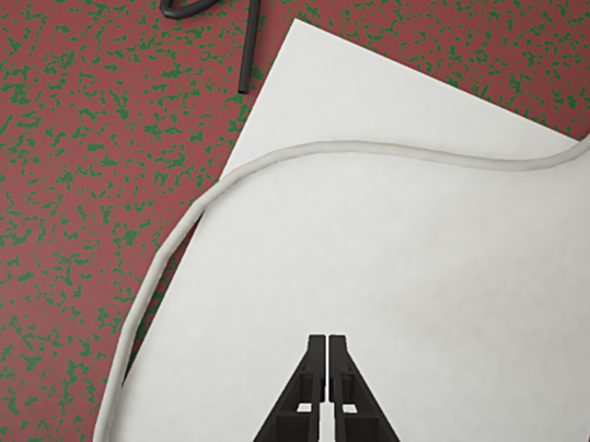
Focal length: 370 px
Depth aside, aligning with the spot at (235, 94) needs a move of 4.6 centimeters left and 10.6 centimeters up.
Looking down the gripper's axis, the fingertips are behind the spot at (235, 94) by 4.6 centimeters.
